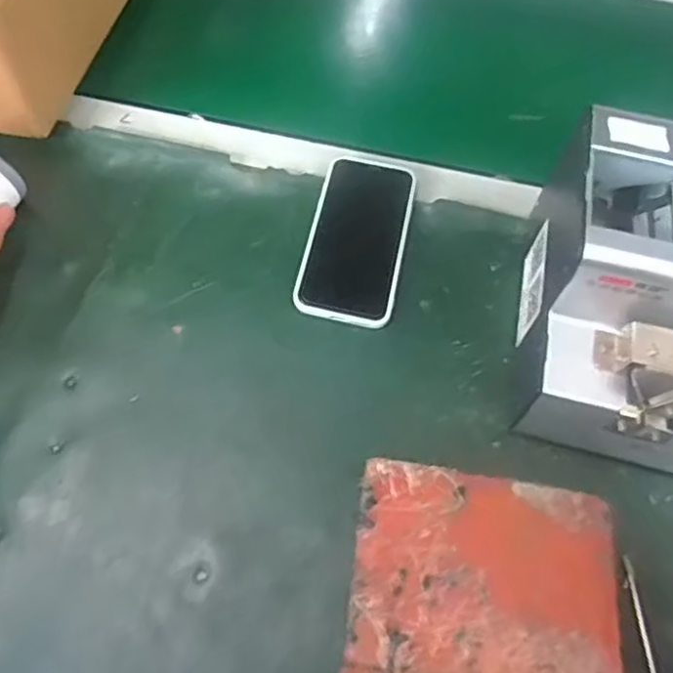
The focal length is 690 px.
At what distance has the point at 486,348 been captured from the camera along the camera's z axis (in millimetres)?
518

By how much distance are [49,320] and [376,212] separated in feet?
0.87

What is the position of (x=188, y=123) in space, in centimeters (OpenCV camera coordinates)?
(-13.8, -19.8, 60.8)

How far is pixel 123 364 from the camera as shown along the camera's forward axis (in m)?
0.50

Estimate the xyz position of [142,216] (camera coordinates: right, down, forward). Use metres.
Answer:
(-0.160, -0.100, 0.549)

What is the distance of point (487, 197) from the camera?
57.0 centimetres

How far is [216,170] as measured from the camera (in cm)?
56.5

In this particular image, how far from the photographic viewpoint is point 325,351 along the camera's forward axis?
1.660ft

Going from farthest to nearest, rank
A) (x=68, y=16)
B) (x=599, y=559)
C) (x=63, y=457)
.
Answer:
1. (x=68, y=16)
2. (x=63, y=457)
3. (x=599, y=559)

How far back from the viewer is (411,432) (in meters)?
0.49

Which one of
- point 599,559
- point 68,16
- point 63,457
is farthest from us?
point 68,16

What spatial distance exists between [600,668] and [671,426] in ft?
0.45

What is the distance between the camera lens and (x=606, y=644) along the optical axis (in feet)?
1.35

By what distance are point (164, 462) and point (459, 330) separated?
9.03 inches

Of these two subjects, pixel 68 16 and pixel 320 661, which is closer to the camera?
pixel 320 661

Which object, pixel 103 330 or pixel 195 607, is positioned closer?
pixel 195 607

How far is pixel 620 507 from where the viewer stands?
18.78 inches

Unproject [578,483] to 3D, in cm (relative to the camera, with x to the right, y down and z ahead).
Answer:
(15.7, 9.0, 48.0)

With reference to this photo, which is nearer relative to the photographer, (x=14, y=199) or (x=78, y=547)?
(x=78, y=547)

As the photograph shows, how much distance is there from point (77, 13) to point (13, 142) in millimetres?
127

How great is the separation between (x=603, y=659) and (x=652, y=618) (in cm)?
6.6

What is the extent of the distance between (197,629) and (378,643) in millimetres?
108

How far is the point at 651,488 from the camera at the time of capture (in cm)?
48.2
